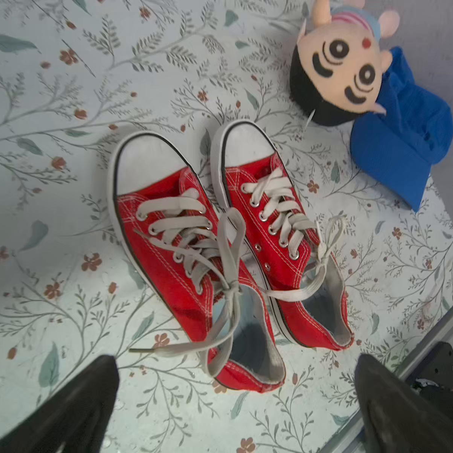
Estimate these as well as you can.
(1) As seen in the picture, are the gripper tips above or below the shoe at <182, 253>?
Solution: below
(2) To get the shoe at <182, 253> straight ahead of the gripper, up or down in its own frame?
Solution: down
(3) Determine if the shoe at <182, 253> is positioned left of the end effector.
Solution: yes
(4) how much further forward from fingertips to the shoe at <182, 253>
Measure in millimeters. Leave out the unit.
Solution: 110
